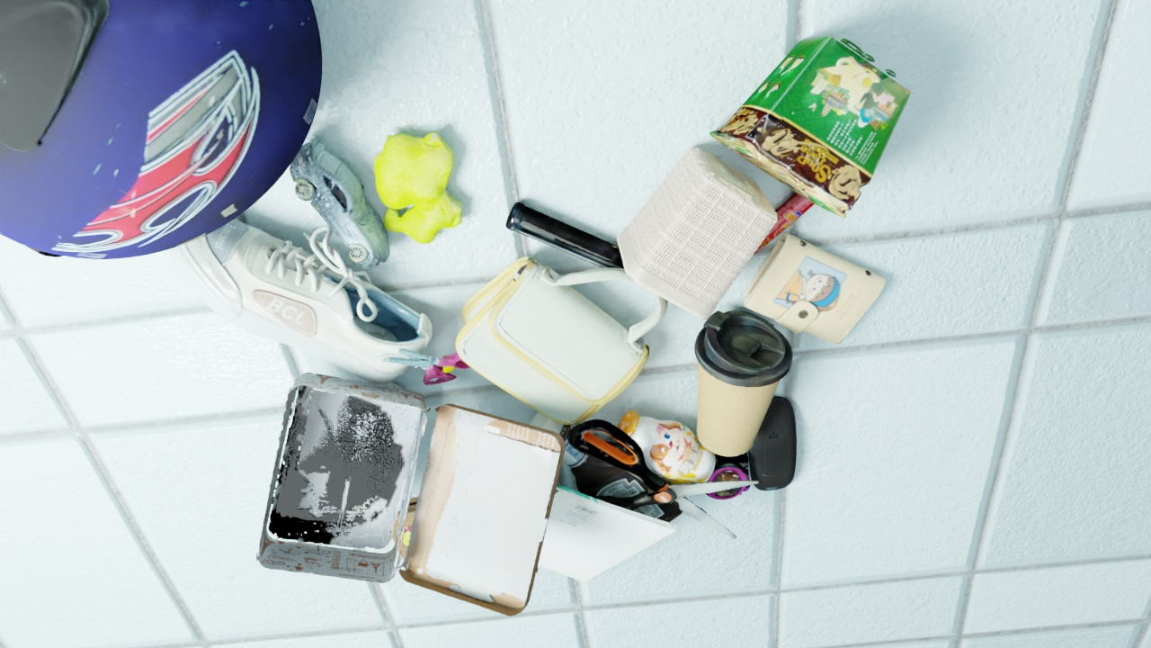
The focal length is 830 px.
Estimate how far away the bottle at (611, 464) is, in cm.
90.0
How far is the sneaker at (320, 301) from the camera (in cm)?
73.6
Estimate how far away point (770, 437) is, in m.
0.892
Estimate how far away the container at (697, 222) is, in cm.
71.9
